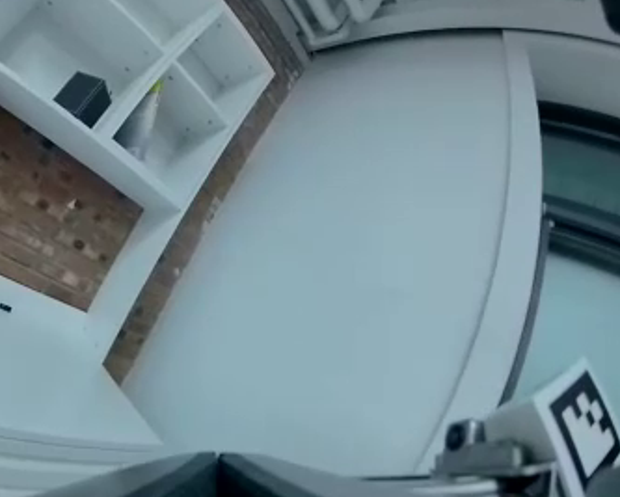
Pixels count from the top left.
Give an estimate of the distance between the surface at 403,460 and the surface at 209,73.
142.0 centimeters
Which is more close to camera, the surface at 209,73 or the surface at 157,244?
The surface at 157,244
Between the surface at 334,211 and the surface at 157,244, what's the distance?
58.5 centimeters
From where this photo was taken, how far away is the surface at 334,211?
99.8 centimeters
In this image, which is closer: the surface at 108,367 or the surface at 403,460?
The surface at 403,460
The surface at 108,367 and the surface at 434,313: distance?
114.2 centimeters
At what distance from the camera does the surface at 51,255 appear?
65.8 centimeters
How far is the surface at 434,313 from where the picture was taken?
71.0 centimeters
